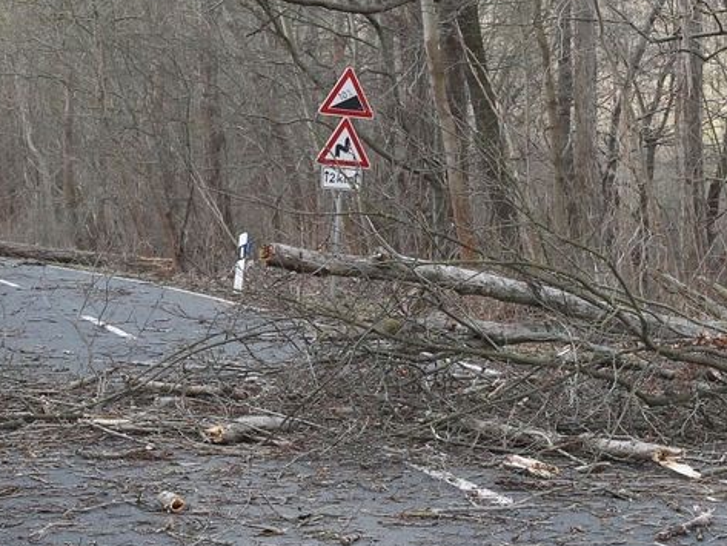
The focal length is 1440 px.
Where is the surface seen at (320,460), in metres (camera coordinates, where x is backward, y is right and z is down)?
(-9.35, -0.27, 1.22)

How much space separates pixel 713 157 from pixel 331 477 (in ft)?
52.2

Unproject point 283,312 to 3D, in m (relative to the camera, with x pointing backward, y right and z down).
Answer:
(-10.48, -0.57, 0.29)

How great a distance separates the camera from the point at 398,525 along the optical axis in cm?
756

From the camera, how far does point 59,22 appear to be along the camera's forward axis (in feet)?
123

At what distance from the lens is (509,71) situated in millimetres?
23124

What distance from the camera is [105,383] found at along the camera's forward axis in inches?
436

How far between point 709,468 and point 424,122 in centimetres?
1491

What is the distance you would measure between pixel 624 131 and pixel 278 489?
476 inches

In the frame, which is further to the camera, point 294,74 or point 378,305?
point 294,74

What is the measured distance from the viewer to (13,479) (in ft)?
28.3

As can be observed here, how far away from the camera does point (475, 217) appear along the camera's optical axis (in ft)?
71.4

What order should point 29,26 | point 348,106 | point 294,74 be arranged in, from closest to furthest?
point 348,106 → point 294,74 → point 29,26

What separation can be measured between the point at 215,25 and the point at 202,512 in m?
23.9

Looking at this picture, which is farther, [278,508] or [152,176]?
[152,176]

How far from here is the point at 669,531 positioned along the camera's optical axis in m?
7.21

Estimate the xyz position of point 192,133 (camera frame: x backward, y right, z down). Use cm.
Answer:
(-3436, -393, -324)

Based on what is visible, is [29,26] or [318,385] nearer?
[318,385]

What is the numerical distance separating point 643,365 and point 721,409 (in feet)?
2.17

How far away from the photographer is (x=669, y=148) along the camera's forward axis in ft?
81.7

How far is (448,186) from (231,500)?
11574mm

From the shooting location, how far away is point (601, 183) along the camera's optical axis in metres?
19.2

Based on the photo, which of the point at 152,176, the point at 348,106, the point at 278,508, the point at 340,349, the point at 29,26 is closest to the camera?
the point at 278,508
